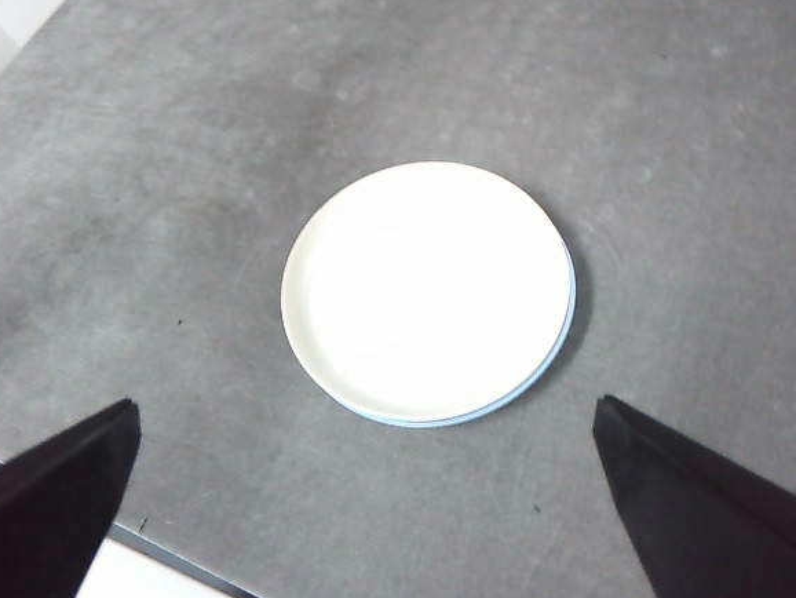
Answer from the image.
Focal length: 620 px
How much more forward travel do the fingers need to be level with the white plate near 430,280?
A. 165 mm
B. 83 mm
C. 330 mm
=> C
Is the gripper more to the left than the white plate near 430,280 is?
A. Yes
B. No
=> A
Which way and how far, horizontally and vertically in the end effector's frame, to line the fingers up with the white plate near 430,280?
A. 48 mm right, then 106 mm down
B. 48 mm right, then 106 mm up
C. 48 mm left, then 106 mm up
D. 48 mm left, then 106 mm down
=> A
